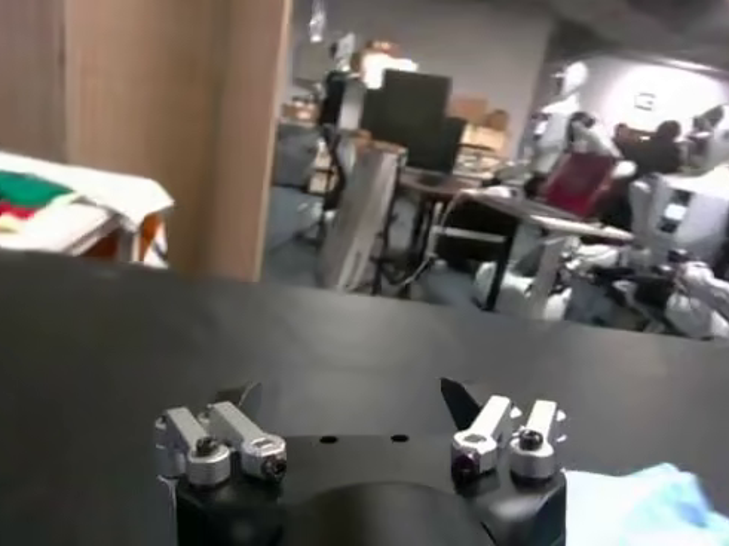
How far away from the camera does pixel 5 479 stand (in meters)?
0.254

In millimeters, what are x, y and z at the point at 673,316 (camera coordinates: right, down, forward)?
(1197, 170, 1958)

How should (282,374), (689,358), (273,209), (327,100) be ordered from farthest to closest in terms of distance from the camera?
(273,209) > (327,100) > (689,358) > (282,374)

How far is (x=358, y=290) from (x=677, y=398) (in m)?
2.236

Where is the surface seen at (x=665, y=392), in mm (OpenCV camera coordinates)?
(320, 127, 536)

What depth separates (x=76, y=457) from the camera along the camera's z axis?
0.920ft

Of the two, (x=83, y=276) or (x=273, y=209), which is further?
(x=273, y=209)

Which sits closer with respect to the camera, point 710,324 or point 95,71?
point 95,71

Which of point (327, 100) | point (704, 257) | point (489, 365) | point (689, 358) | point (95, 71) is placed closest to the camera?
point (489, 365)

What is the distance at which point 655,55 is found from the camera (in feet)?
19.644

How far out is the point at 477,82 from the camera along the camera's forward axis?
6332 mm

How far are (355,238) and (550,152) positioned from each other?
4.205 ft

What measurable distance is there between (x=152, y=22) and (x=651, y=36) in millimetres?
6289

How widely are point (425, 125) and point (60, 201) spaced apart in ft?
5.766

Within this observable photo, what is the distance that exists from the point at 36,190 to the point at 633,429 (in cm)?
82.4

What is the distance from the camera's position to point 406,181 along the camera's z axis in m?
2.452

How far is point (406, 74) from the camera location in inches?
87.12

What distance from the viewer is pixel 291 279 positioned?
312.2cm

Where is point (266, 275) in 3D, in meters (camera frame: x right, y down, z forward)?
(-0.639, 0.014, 3.129)

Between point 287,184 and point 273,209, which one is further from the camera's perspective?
point 287,184

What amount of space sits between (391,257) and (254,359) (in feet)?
7.204

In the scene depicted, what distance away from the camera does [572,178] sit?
194.5 cm

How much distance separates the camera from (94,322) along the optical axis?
42.9 cm
